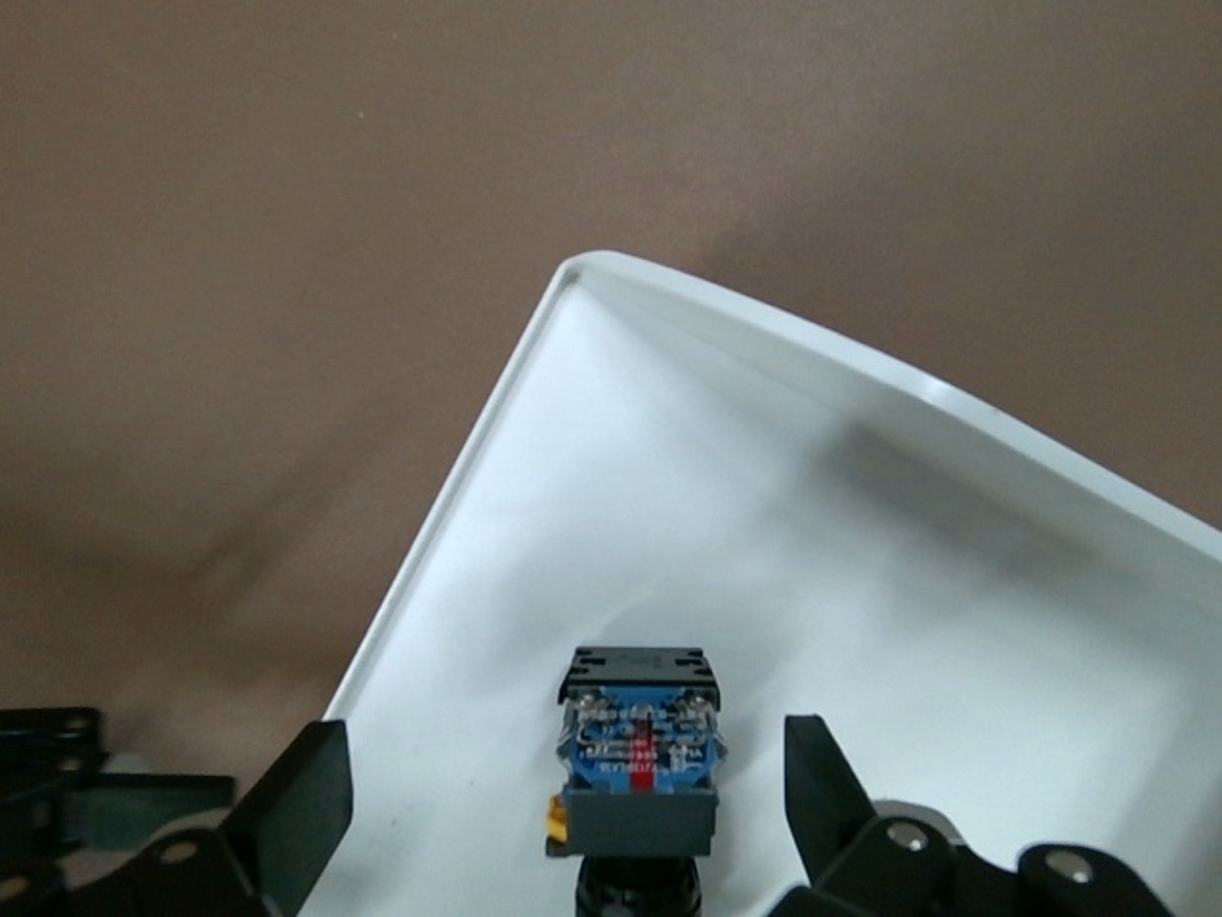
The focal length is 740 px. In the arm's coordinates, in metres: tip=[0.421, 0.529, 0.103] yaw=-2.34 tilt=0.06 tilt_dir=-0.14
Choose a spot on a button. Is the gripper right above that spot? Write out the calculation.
Button: at (558, 831)
Going straight down, the gripper lands at: (567, 730)
Offset right in the picture ≈ -0.002 m
Offset up in the picture ≈ -0.023 m
Picture right, in the arm's axes = (cos(yaw), sin(yaw)) = (cos(-2.34), sin(-2.34)) = (-0.696, -0.718)
Picture up, in the arm's axes = (-sin(yaw), cos(yaw)) = (0.718, -0.696)
Move = offset right × picture right + offset up × picture up = -0.002 × (-0.696, -0.718) + (-0.023) × (0.718, -0.696) = (-0.015, 0.017) m
Goal = tip + move = (0.421, 0.529) + (-0.015, 0.017) = (0.406, 0.546) m
Distance to move = √((-0.015)² + 0.017²) = 0.023 m
Lined up (within 0.02 m)? 0.023 ≥ 0.02, so no
